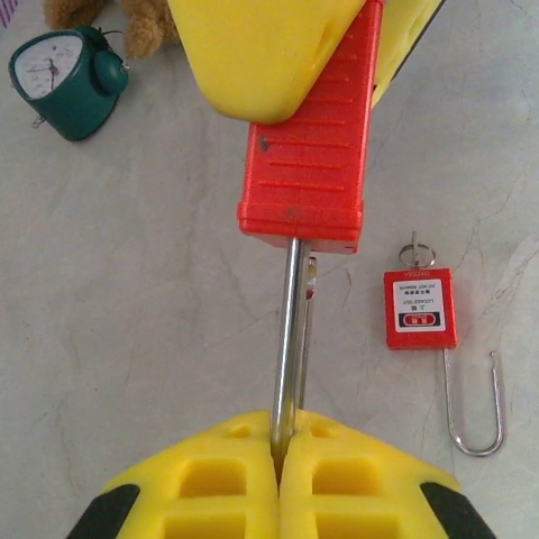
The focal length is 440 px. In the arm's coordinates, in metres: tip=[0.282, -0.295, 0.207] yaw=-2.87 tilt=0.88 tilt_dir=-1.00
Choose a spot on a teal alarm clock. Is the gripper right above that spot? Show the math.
Teal alarm clock: at (67, 72)
Where the gripper would land: (380, 440)
Error right in the picture ≈ -0.231 m
Error up in the picture ≈ 0.297 m
Picture right, in the arm's axes = (cos(yaw), sin(yaw)) = (cos(-2.87), sin(-2.87)) = (-0.963, -0.268)
Picture up, in the arm's axes = (-sin(yaw), cos(yaw)) = (0.268, -0.963)
Move = error right × picture right + error up × picture up = -0.231 × (-0.963, -0.268) + 0.297 × (0.268, -0.963) = (0.302, -0.224) m
Goal = tip + move = (0.282, -0.295) + (0.302, -0.224) = (0.584, -0.519) m
Length of the move = √(0.302² + (-0.224)²) = 0.376 m
Lined up (within 0.02 m)? 0.376 ≥ 0.02, so no
